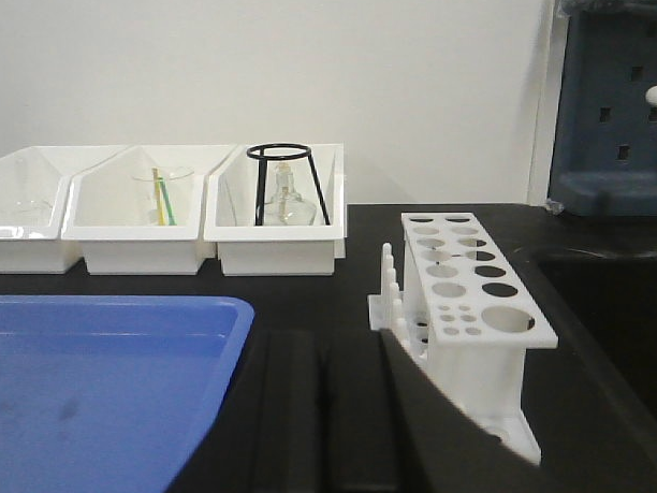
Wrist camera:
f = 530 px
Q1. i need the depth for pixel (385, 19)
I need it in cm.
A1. 75.8 centimetres

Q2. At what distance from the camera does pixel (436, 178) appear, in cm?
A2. 84.0 centimetres

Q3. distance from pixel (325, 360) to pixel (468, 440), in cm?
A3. 3.3 centimetres

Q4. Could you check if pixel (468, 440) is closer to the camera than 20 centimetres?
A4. yep

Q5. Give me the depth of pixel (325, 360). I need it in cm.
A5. 10.2 centimetres

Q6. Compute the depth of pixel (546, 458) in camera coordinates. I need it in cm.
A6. 35.5 centimetres

